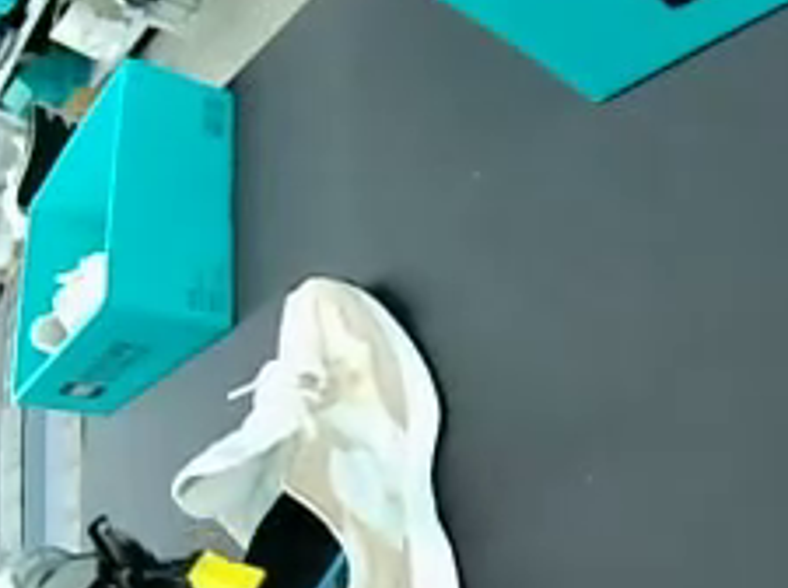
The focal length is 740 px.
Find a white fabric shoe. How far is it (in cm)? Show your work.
Location: (334, 435)
Edges: (177, 498), (431, 468)
Size in pixels = √((431 − 177)² + (498 − 468)²) = 256 px
Actual size ≈ 16.2 cm
Distance = focal length × actual size ÷ size in pixels = 740 × 16.2 ÷ 256 = 46.8 cm
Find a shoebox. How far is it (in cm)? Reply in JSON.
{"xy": [134, 190], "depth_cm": 67.3}
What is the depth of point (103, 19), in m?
3.055
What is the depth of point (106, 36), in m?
3.182
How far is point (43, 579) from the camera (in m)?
0.473
